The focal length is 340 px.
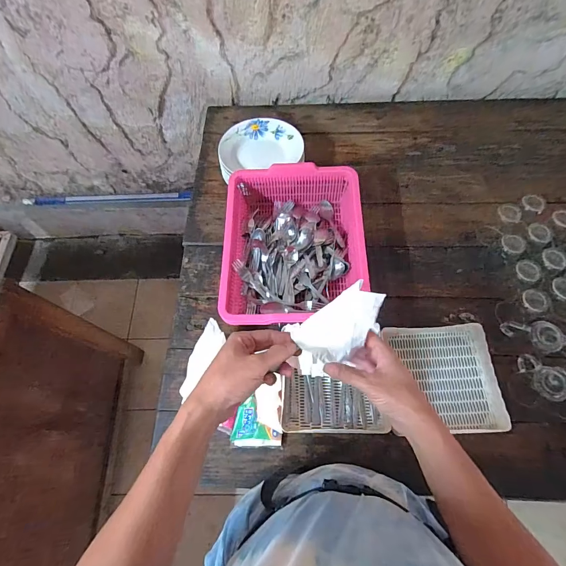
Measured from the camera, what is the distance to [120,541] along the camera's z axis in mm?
317

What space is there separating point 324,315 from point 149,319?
1356mm

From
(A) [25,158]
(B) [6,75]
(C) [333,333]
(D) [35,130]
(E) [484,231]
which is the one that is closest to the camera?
(C) [333,333]

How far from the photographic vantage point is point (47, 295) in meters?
1.62

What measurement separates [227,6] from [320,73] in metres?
0.32

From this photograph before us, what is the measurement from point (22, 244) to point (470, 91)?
2064 mm

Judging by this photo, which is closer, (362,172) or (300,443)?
(300,443)

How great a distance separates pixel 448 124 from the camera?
3.403 ft

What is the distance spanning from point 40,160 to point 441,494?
1743mm

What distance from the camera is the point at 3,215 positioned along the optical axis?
163.8 centimetres

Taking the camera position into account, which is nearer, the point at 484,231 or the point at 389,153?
the point at 484,231

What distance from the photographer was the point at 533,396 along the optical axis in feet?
2.27

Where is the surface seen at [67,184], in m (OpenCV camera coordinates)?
(-0.975, -0.445, 1.541)

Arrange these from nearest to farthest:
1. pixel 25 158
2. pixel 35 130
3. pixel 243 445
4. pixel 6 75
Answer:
pixel 243 445 → pixel 6 75 → pixel 35 130 → pixel 25 158

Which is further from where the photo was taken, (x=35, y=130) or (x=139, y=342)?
(x=139, y=342)

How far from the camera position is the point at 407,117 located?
3.411ft

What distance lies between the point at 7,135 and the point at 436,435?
66.78 inches

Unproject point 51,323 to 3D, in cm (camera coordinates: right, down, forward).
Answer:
(-64.2, 11.4, 94.4)

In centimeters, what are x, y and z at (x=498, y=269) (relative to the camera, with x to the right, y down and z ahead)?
(51.1, -3.2, 80.5)

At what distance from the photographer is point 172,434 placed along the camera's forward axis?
362mm

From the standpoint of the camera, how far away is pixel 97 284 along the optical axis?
161.6 cm

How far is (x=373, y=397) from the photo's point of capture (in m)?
0.43

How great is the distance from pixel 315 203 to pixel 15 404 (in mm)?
889
